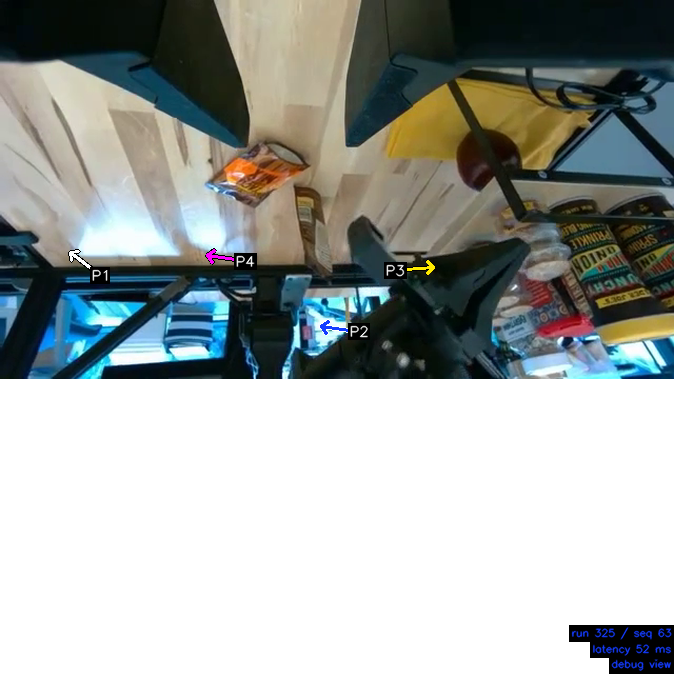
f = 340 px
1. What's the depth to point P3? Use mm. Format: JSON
{"answer_mm": 265}
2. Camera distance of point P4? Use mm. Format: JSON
{"answer_mm": 606}
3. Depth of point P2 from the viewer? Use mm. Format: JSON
{"answer_mm": 3147}
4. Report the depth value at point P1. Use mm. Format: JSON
{"answer_mm": 548}
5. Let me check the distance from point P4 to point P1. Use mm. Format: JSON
{"answer_mm": 213}
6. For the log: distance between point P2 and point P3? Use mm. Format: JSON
{"answer_mm": 3144}
